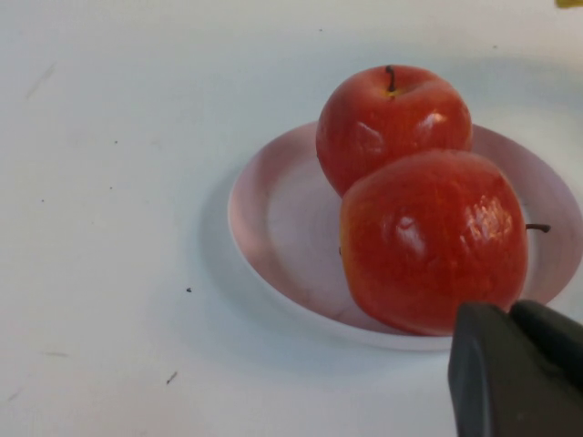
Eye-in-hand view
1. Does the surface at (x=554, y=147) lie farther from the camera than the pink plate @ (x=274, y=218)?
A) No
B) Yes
B
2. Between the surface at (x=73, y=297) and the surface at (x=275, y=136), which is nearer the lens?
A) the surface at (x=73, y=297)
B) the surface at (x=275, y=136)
A
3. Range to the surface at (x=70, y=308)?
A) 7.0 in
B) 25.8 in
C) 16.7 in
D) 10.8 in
D
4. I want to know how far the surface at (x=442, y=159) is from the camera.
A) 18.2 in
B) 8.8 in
B
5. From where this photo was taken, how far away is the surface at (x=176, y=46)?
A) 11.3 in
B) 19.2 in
B
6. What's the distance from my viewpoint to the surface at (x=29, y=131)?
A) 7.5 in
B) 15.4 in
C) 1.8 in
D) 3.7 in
B
